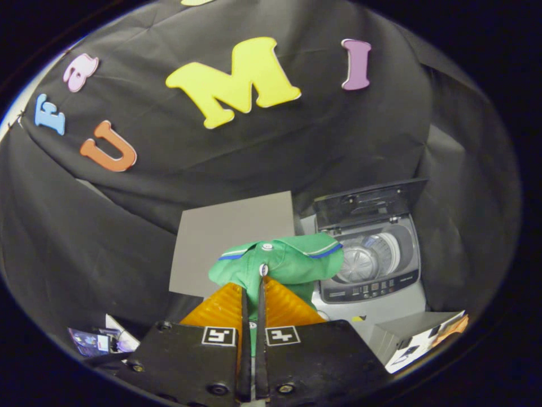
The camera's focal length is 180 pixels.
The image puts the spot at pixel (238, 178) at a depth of 89.0 cm.
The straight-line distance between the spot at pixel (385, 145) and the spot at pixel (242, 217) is 84.1 cm.
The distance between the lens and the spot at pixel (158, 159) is 64.8 cm.
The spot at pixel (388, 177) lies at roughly 92.2 cm from the camera.
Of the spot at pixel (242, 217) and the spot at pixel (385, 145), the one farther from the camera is the spot at pixel (385, 145).
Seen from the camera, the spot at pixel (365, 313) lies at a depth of 46.5 cm.
